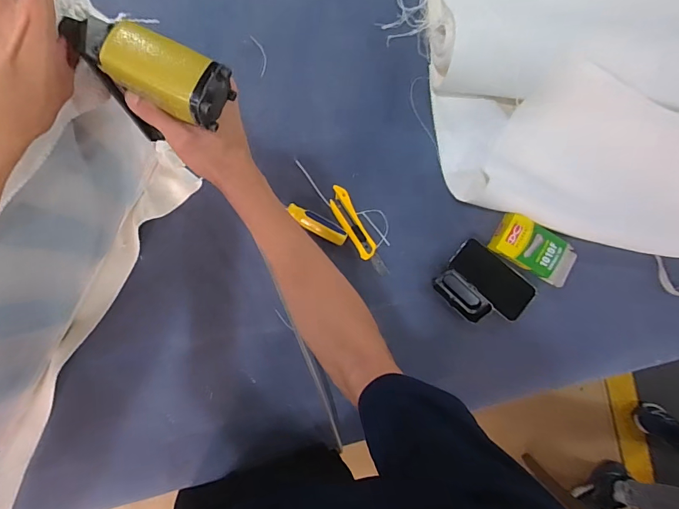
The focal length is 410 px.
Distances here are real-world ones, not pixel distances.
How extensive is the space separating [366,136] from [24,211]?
0.529m

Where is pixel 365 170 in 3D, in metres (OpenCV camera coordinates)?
(0.044, -0.149, 0.731)

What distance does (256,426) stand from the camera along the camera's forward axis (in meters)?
0.689

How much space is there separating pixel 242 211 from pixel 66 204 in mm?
226

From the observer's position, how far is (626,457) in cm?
155.0

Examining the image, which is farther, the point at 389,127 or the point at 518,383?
the point at 518,383

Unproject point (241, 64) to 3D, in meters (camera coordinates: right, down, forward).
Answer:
(-0.170, -0.328, 0.690)

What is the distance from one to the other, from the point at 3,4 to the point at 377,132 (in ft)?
1.845

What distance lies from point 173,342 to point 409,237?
17.75 inches

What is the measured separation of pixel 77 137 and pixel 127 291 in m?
0.326

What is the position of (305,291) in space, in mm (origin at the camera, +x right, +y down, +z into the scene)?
(-35, 37, 406)

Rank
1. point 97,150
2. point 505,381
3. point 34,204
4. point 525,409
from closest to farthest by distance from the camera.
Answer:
point 34,204 < point 97,150 < point 505,381 < point 525,409

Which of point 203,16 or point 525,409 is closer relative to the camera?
point 203,16

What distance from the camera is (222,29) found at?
684 mm

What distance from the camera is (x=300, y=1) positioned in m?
0.710

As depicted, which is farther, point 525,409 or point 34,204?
point 525,409

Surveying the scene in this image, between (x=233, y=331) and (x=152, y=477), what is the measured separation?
10.90 inches

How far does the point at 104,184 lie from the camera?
509 millimetres

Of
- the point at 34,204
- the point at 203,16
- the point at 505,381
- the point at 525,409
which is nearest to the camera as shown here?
the point at 34,204

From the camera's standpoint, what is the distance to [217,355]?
69.1cm

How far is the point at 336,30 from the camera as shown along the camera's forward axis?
2.363 ft

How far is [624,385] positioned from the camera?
1.472m

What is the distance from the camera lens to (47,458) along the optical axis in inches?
24.71
